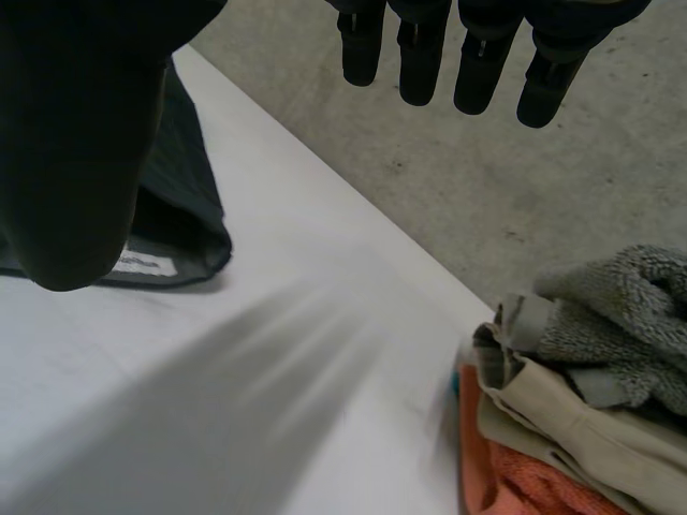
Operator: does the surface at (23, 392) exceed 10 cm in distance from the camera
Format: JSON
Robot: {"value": true}
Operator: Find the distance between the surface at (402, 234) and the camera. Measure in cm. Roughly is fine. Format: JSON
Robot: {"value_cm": 67}
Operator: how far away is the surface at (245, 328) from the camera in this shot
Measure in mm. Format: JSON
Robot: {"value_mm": 272}
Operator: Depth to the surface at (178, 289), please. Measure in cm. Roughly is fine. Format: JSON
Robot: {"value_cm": 26}
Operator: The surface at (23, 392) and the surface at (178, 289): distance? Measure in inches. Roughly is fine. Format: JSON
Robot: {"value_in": 4}
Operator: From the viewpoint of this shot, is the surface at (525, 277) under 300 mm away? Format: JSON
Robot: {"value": false}
